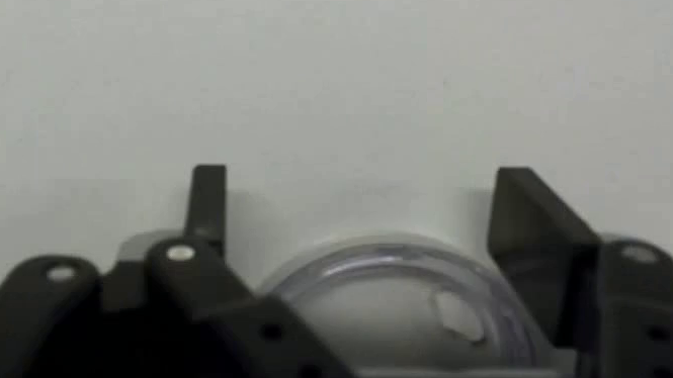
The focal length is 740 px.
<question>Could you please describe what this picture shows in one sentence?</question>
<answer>A dark two-fingered gripper is spread around a clear, round-rimmed object on a plain pale surface.</answer>
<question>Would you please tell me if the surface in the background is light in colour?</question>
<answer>Yes, the surface in the background is light in colour.</answer>
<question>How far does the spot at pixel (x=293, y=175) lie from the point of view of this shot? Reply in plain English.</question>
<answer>The estimated depth of the spot at pixel (x=293, y=175) from the camera is 7.1 in.</answer>
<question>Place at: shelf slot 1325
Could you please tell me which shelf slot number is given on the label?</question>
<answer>Slot 1325</answer>
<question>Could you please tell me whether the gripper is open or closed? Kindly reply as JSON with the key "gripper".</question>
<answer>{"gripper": "open"}</answer>
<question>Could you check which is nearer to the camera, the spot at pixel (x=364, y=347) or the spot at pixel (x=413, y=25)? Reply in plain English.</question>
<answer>Between the spot at pixel (x=413, y=25) and the spot at pixel (x=364, y=347), the nearer to the camera turns out to be the spot at pixel (x=413, y=25).</answer>
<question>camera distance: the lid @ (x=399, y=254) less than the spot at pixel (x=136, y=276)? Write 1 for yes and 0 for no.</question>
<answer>0</answer>
